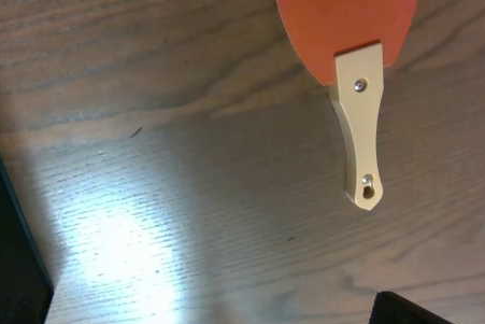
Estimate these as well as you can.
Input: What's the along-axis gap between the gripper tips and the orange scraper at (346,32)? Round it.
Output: 18 centimeters
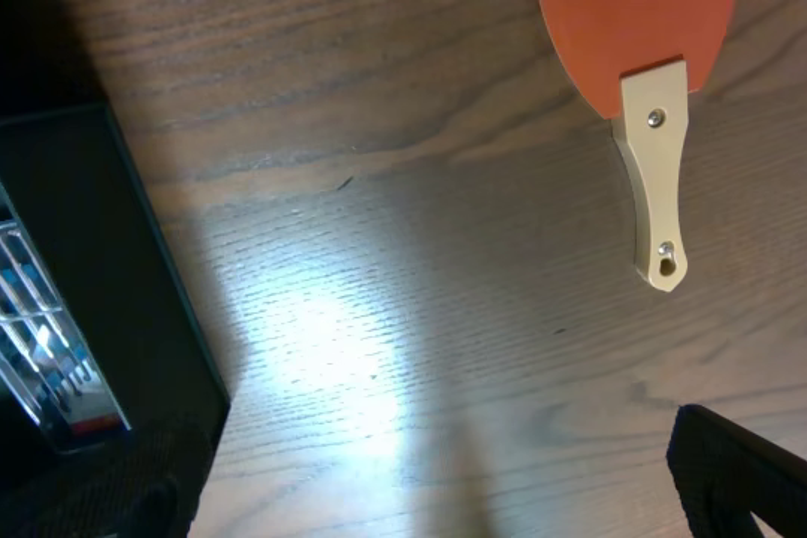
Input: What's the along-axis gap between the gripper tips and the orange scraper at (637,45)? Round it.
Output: 18 centimeters
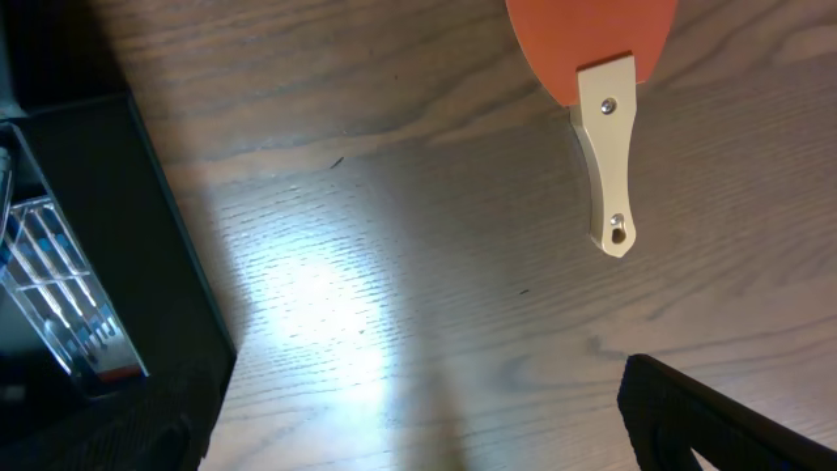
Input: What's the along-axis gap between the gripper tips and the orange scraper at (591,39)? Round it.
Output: 18 centimeters
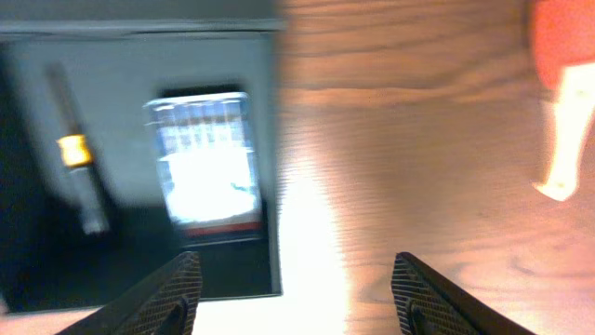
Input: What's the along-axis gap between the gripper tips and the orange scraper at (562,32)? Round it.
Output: 19 centimeters
